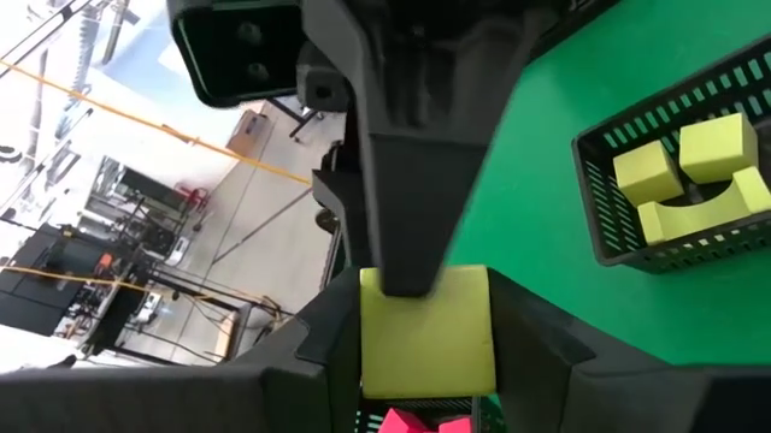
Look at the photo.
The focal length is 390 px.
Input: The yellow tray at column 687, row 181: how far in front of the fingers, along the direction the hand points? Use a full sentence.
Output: Counting only the direction the gripper points, the yellow tray at column 687, row 181 is ahead of the jaw tips by 15.8 centimeters.
